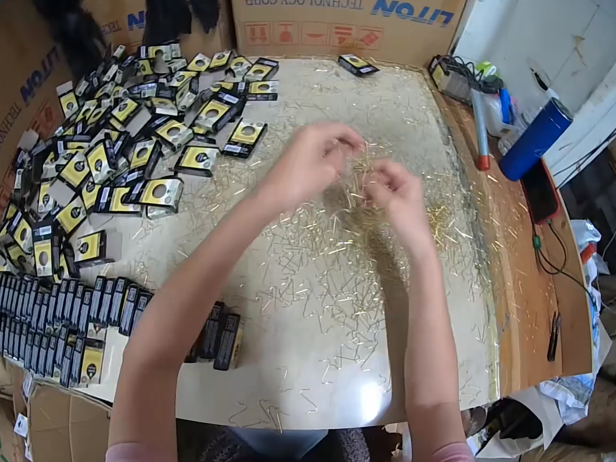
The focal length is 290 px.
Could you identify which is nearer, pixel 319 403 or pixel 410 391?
pixel 410 391

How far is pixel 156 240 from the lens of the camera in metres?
0.42

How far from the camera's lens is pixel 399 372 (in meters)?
0.36

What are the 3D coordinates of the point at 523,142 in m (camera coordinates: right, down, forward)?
(0.456, -0.193, 0.451)

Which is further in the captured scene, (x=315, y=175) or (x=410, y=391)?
(x=410, y=391)

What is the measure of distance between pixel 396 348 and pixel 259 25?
76.2cm

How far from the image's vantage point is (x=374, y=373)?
13.93 inches

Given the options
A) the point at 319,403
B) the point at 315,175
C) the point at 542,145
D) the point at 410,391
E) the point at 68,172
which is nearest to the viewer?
the point at 315,175

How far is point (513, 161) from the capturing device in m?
0.49

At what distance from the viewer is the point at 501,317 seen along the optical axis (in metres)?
0.39

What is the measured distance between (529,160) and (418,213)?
39.1 cm

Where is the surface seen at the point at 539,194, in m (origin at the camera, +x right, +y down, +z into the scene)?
(0.651, -0.113, 0.595)

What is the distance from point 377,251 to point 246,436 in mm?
344

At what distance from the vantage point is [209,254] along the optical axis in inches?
9.67

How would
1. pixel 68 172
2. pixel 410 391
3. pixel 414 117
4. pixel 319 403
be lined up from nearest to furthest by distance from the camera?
pixel 410 391, pixel 319 403, pixel 68 172, pixel 414 117

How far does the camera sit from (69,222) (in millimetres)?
385

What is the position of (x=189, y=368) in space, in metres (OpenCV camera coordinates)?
(-0.167, 0.193, 0.342)

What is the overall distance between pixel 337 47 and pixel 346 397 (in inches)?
31.11

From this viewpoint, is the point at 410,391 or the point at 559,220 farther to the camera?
the point at 559,220

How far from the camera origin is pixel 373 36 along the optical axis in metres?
0.60

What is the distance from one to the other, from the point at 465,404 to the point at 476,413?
0.26 m

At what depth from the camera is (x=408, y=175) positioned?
31.8 centimetres

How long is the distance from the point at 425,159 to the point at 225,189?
384 mm
